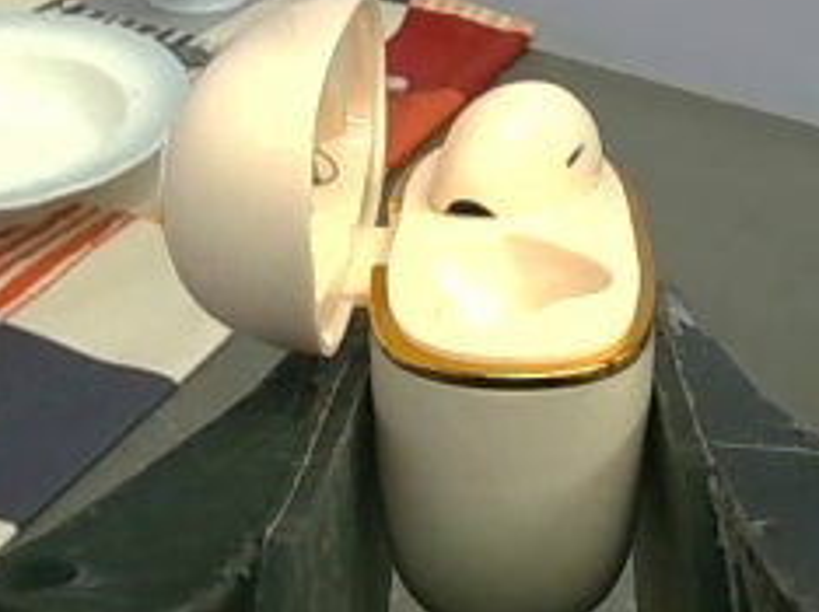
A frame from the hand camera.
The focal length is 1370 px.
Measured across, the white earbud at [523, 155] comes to 1.4 centimetres.
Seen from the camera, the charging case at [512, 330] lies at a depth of 10.0 centimetres.
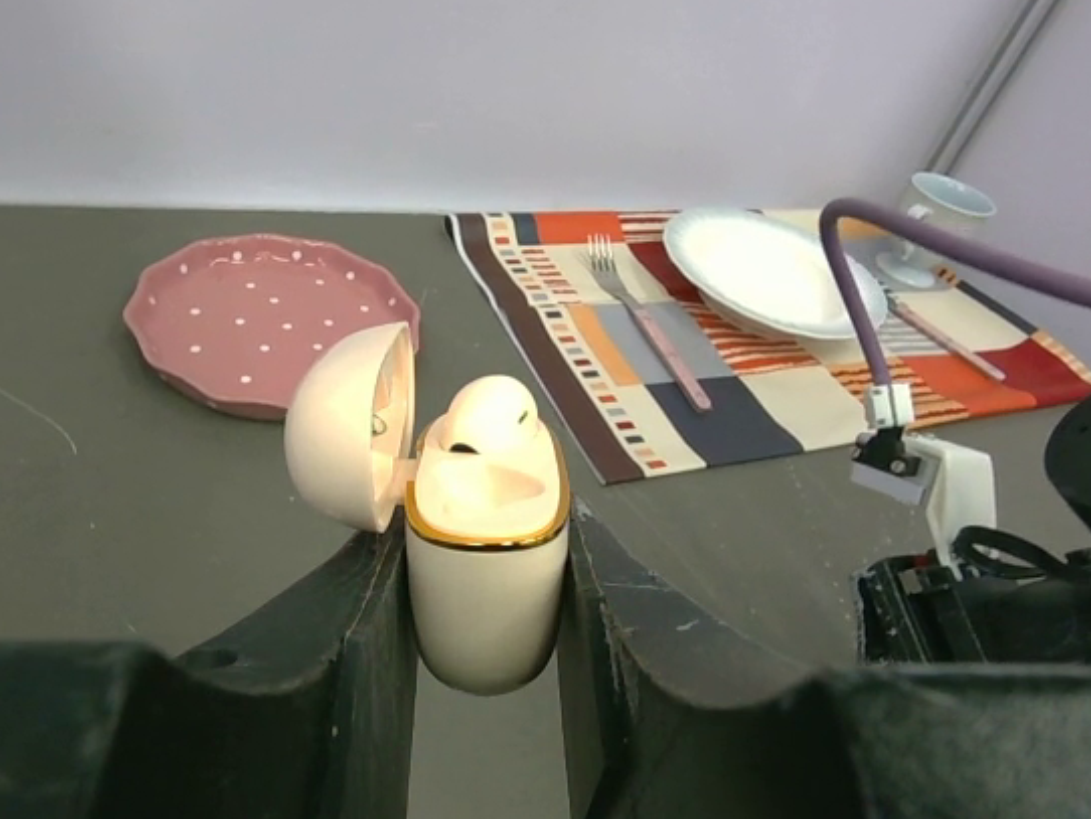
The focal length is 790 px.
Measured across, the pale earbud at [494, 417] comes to 1.4 centimetres.
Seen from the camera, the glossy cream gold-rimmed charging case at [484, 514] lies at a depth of 10.6 centimetres.
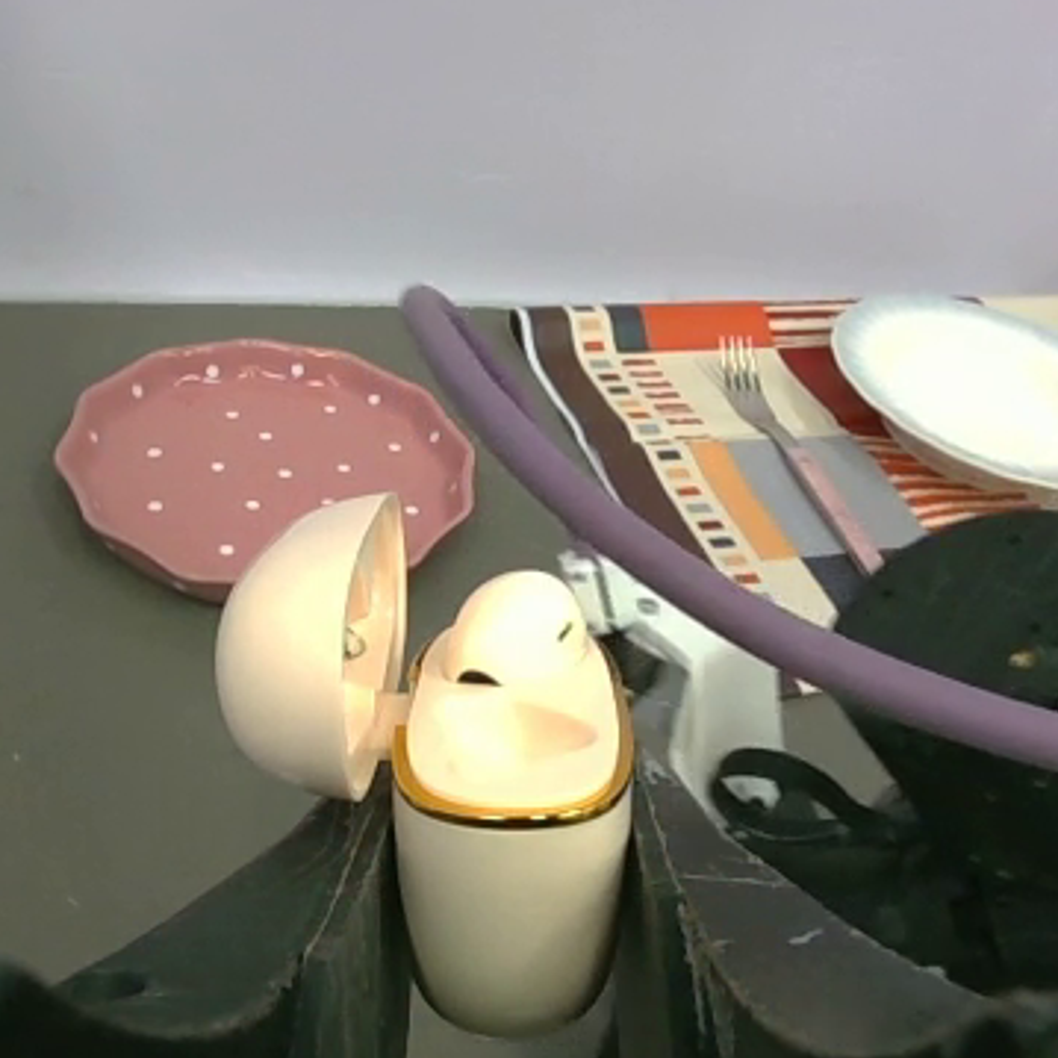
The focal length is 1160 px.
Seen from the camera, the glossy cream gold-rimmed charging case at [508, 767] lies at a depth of 10.7 centimetres.
